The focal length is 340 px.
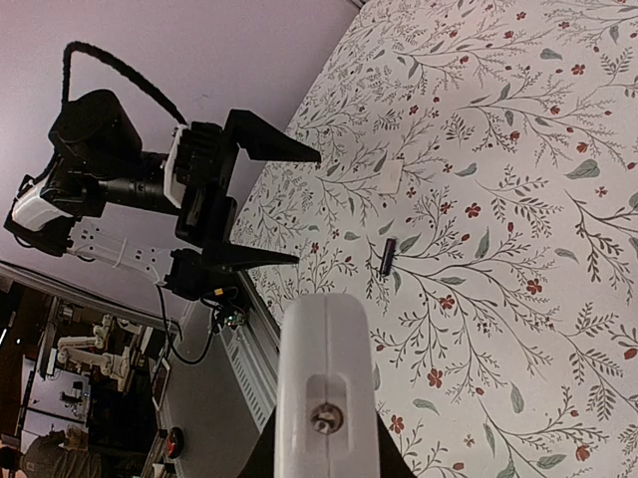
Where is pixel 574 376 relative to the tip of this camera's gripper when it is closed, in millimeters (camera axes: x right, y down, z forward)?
(190, 52, 99)

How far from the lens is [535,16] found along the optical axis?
12.36 inches

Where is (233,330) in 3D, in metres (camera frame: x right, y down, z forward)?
(-0.165, 0.177, 0.619)

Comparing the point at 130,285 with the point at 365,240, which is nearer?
the point at 365,240

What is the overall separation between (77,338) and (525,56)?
1.60 metres

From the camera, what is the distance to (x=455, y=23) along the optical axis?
43.4cm

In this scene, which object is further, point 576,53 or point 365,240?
point 365,240

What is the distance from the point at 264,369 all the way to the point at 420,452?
29.5 centimetres

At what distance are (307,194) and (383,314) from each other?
288mm

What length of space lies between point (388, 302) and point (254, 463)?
0.32 metres

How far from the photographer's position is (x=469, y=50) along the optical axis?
0.40 meters

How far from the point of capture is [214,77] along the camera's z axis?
2.314ft

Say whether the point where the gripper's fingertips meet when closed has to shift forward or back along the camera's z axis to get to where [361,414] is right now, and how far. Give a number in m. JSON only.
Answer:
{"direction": "back", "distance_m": 0.039}

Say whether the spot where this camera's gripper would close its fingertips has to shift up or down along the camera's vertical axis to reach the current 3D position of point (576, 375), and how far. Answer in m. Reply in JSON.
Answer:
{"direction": "down", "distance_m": 0.052}

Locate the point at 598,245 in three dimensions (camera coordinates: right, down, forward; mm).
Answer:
(222, 6, 210)

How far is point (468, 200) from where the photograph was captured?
33.1 centimetres

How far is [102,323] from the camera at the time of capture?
1.16 metres

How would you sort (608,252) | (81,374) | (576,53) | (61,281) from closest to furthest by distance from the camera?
(608,252), (576,53), (61,281), (81,374)

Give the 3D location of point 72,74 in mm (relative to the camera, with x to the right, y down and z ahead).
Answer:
(-545, -358, 549)

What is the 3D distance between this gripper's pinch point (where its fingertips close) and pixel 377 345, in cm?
27.9

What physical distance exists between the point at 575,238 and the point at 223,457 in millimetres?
611

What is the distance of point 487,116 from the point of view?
0.34 metres

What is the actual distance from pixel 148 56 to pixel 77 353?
47.42 inches

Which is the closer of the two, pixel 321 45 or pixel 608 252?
pixel 608 252

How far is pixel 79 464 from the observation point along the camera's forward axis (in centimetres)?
184.2

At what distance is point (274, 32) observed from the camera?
2.371 ft

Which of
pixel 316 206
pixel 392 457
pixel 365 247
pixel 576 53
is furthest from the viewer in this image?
pixel 316 206
